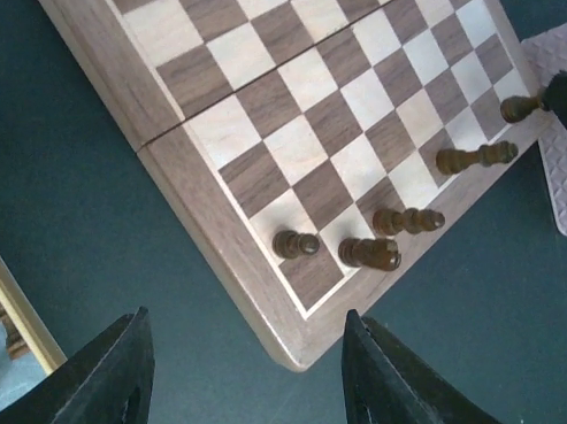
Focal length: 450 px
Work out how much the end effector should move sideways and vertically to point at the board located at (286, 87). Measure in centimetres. Right by 1.9 centimeters / up by 1.1 centimeters
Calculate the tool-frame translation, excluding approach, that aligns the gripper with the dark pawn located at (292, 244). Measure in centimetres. Right by 2.0 centimeters / down by 5.2 centimeters
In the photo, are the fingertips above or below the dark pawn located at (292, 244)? Below
